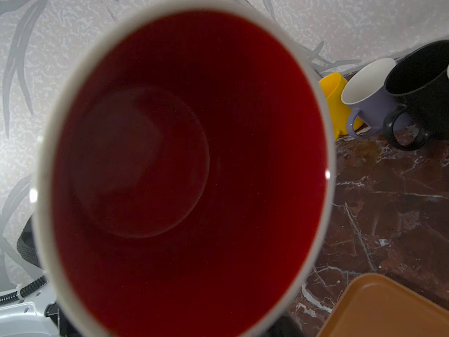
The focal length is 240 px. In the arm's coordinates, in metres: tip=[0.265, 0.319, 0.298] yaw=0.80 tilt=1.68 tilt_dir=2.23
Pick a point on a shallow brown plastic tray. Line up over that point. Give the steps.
Shallow brown plastic tray: pixel (386, 332)
Going straight down, the gripper lands: below the image
Error right in the image ≈ 0.000 m
Error up in the image ≈ 0.128 m
Image right, in the arm's axes = (cos(yaw), sin(yaw)) = (cos(0.80), sin(0.80)) = (0.697, 0.717)
Image up, in the arm's axes = (-sin(yaw), cos(yaw)) = (-0.717, 0.697)
Move = error right × image right + error up × image up = 0.000 × (0.697, 0.717) + 0.128 × (-0.717, 0.697) = (-0.092, 0.089) m
Goal = tip + move = (0.265, 0.319) + (-0.092, 0.089) = (0.173, 0.408) m
Length of the move = √((-0.092)² + 0.089²) = 0.128 m
Lined up before moving (within 0.02 m)? 0.128 ≥ 0.02, so no
